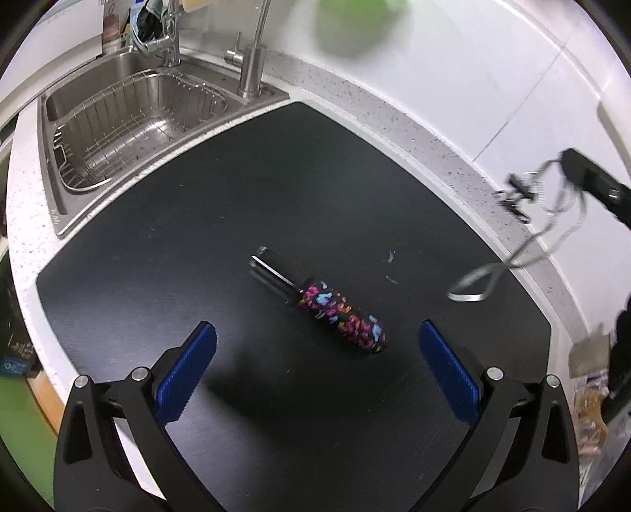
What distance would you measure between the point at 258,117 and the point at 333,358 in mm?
317

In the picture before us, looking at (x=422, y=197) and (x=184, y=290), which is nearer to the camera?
(x=184, y=290)

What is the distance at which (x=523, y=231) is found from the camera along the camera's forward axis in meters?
0.30

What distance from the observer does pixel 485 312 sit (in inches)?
9.85

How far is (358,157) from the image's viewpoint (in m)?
0.31

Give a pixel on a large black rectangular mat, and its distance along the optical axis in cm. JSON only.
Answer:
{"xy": [245, 205], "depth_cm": 22.4}

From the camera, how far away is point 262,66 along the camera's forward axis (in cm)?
29.0

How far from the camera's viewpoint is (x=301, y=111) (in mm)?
331

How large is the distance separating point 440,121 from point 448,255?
20.8 cm

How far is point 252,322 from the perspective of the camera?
177 millimetres

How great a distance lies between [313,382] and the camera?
0.550 feet

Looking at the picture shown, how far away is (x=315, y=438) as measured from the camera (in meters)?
0.15

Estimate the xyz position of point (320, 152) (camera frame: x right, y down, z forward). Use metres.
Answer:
(0.007, -0.131, 0.292)

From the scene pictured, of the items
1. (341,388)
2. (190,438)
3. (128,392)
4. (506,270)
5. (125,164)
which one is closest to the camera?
(128,392)

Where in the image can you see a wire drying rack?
(130, 126)

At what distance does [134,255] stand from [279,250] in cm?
13.4

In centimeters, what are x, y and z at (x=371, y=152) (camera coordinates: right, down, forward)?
(8.2, -14.9, 32.5)

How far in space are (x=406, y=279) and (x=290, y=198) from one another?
0.14 m

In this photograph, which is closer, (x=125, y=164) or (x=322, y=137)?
(x=322, y=137)
